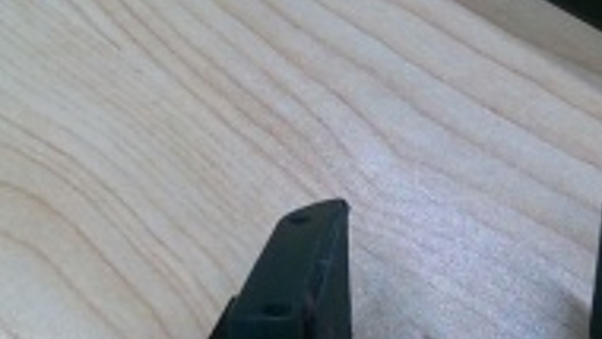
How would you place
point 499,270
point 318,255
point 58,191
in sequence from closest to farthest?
point 318,255, point 499,270, point 58,191

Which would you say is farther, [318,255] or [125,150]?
[125,150]

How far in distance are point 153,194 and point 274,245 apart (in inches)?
1.98

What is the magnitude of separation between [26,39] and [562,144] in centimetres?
11.2

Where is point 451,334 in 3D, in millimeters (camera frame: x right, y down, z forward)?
(24, 26, 105)

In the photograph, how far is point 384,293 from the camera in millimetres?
111

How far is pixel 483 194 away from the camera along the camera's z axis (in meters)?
0.12

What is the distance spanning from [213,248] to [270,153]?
0.071 ft

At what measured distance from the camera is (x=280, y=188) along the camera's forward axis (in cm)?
12.6

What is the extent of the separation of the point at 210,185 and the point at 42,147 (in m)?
0.03

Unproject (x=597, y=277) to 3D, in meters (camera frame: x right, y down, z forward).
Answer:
(0.046, 0.017, 0.101)

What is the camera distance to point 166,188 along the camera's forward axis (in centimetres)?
13.0

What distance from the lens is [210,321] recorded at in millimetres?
113

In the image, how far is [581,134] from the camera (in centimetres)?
12.4

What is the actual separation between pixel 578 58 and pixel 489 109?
2.3 centimetres

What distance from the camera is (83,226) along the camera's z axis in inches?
5.03

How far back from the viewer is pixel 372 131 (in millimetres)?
131

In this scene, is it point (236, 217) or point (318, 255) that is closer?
point (318, 255)

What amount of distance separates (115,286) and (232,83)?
0.05m

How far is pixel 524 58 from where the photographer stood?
0.14 meters

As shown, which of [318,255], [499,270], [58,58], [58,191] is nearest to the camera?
[318,255]

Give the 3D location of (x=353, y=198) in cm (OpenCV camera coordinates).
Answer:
(1.0, 0.5, 12.3)

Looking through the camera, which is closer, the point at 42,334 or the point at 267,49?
the point at 42,334
